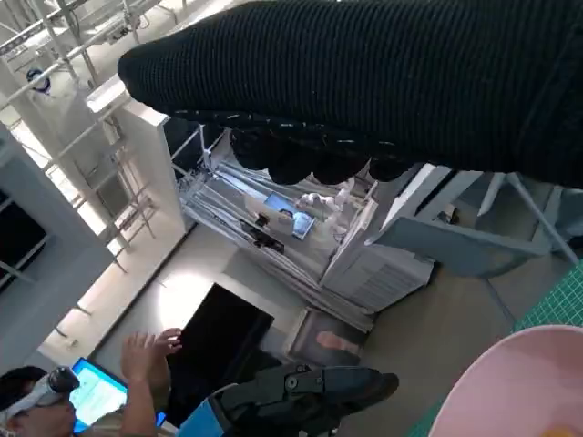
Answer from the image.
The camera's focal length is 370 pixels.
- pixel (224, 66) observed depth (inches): 3.2
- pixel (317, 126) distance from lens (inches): 3.1
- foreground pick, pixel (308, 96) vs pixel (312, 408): pixel (308, 96)
